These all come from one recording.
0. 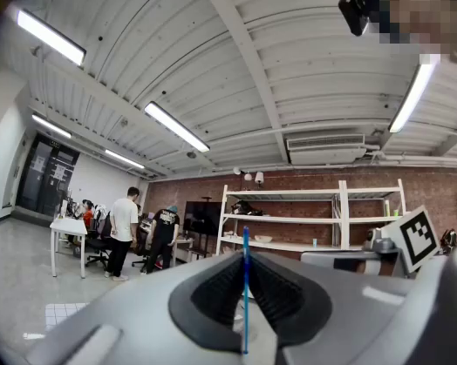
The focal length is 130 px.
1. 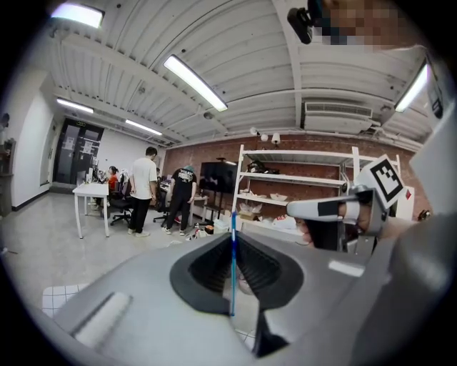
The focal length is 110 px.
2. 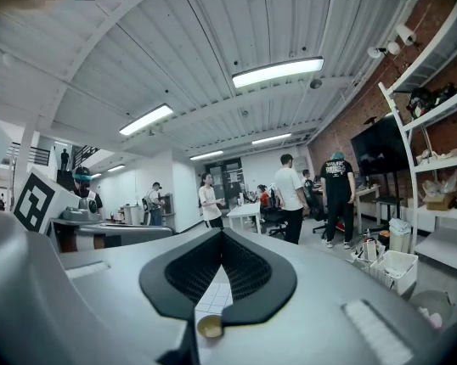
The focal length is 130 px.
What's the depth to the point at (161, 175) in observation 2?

about 4.13 m

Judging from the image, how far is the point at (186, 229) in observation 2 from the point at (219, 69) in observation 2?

about 4.53 m

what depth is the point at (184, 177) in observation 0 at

about 4.24 m

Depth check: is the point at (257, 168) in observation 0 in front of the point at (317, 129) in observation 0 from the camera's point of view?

nope

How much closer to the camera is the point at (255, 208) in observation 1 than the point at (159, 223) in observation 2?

1.63 m

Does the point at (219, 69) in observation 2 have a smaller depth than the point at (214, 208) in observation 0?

yep

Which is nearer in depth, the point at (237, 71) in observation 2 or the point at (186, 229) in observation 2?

the point at (237, 71) in observation 2

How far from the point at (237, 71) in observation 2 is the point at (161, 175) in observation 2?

about 3.87 m

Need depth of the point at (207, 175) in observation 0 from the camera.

about 3.72 m

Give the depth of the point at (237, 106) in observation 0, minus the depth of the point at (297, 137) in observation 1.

-0.35 m

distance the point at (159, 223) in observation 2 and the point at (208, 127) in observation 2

about 3.06 m

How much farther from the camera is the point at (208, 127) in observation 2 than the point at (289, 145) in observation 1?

0.99 m

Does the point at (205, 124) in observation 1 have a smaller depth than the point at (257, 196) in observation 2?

yep

